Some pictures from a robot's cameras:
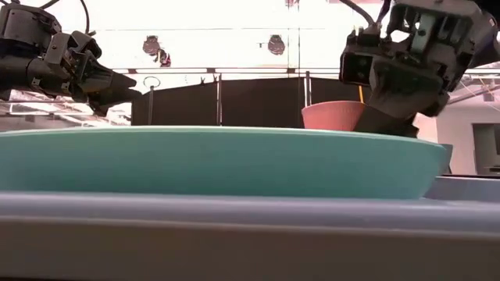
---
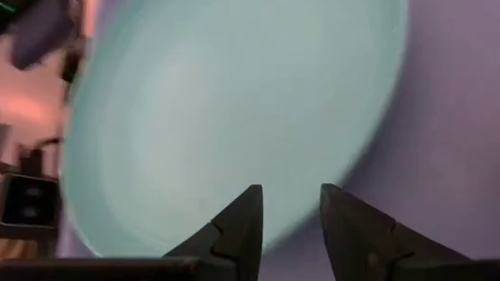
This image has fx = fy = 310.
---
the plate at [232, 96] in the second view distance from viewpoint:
0.200 m
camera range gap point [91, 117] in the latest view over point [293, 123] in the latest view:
0.086 m
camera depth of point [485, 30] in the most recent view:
0.138 m
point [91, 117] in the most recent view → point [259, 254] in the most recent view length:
0.217 m
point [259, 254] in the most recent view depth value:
0.090 m
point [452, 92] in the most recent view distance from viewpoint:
0.137 m
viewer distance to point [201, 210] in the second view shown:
0.183 m
